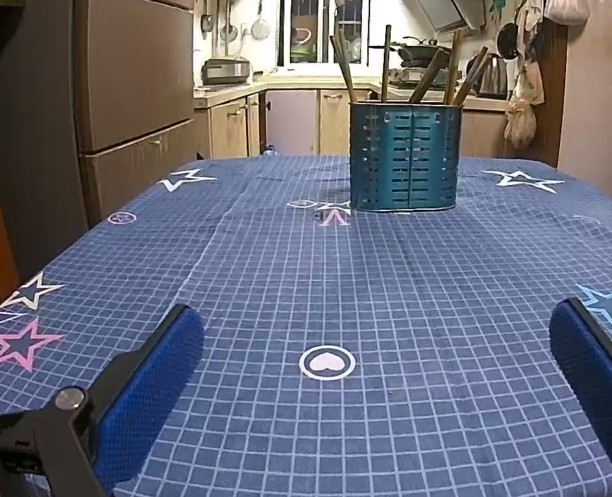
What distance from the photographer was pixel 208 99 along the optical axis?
1648mm

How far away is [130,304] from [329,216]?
0.273 meters

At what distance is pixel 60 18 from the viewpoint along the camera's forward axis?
0.683 m

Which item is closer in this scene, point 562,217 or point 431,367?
point 431,367

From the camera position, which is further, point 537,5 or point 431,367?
point 537,5

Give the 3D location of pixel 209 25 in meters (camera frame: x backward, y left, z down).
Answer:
(-2.951, 0.833, -1.725)

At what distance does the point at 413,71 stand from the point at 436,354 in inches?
82.85

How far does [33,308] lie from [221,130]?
1.614m

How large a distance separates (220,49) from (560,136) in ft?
9.237

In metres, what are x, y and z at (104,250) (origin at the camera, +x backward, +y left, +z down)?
(-0.445, 0.233, 0.009)

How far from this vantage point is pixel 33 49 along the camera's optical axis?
2.351ft

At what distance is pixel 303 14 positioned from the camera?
10.534 feet

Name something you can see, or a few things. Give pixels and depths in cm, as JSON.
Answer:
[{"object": "wooden utensils", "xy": [430, 75], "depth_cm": 45.3}, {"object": "bench", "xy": [252, 480], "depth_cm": 18.6}, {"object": "tablecloth", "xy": [375, 288], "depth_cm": 35.7}, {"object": "utensil holder", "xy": [404, 158], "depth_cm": 51.0}]

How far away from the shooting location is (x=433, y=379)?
246 mm

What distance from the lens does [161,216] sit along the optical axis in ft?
1.795

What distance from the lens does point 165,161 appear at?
1090 millimetres

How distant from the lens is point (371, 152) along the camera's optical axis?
1.675ft

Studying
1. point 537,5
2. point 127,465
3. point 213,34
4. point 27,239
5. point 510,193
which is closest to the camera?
point 127,465
